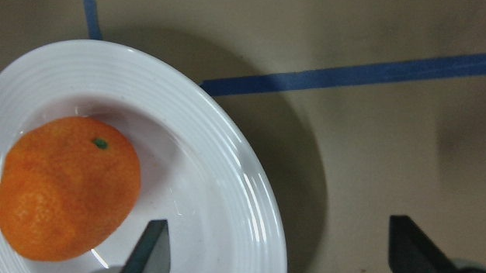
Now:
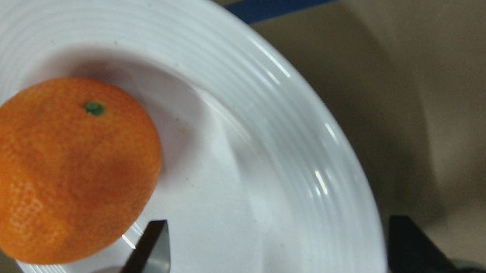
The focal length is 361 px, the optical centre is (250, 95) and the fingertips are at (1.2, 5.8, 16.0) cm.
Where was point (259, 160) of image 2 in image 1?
[210, 194]
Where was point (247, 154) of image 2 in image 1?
[202, 189]
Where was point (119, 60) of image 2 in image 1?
[123, 109]
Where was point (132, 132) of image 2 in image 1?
[127, 163]
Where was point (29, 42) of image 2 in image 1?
[51, 84]
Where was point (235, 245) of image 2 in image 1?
[181, 259]
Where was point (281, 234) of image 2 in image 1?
[218, 251]
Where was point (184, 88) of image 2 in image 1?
[166, 136]
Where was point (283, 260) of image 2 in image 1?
[218, 272]
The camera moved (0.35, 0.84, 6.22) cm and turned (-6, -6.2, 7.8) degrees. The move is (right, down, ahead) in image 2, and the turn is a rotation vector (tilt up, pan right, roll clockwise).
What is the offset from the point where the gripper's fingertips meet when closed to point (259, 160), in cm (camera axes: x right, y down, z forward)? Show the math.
In image 1: (210, 194)
Lens distortion: small
Without the rotation = (210, 194) rotated by (6, 6.2, -7.8) degrees = (260, 156)
Parallax in y = 156 - 160 = -4 px, too small to triangulate
Depth ≈ 14.8 cm
Right of the camera = (x - centre x) × depth / focal length = (259 - 250) × 14.8 / 361 = 0.4 cm
Down from the camera = (y - centre y) × depth / focal length = (160 - 95) × 14.8 / 361 = 2.7 cm
From the fingertips = (right, down, depth) - fingertips = (0.4, 2.7, 14.8) - (1.2, 5.8, 16.0) = (-0.8, -3.1, -1.2) cm
Would closing now pinch that exact spot? no
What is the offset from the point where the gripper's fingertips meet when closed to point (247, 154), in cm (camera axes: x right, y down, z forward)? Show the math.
In image 1: (202, 189)
Lens distortion: small
Without the rotation = (202, 189) rotated by (6, 6.2, -7.8) degrees = (252, 152)
Parallax in x = 252 - 247 = 5 px, too small to triangulate
Depth ≈ 15.3 cm
Right of the camera = (x - centre x) × depth / focal length = (247 - 250) × 15.3 / 361 = -0.1 cm
Down from the camera = (y - centre y) × depth / focal length = (154 - 95) × 15.3 / 361 = 2.5 cm
From the fingertips = (right, down, depth) - fingertips = (-0.1, 2.5, 15.3) - (1.2, 5.8, 16.0) = (-1.3, -3.3, -0.7) cm
Would closing now pinch that exact spot? no
